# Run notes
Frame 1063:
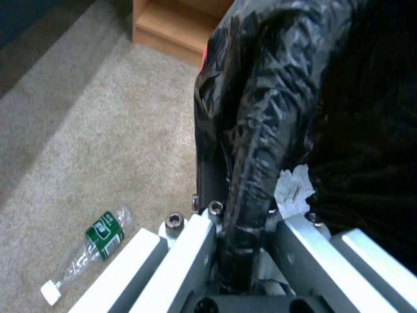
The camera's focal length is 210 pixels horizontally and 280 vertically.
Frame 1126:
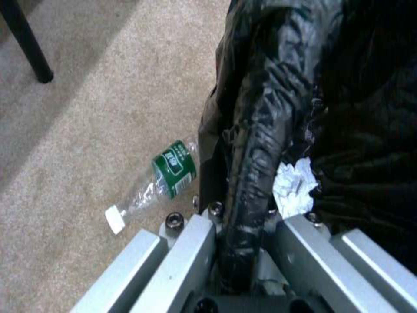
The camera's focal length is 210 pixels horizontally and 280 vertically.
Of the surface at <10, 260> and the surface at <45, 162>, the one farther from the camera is the surface at <45, 162>.
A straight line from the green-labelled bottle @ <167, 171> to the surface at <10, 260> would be 0.24 m long.
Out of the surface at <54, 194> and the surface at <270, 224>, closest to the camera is the surface at <270, 224>.
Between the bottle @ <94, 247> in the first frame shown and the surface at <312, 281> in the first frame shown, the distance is 0.43 m.
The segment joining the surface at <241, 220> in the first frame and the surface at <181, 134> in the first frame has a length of 0.60 m.
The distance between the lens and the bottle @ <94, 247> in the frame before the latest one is 0.41 m.
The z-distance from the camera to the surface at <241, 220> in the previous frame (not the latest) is 0.09 m.
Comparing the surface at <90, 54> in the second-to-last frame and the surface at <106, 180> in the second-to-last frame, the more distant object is the surface at <90, 54> in the second-to-last frame.
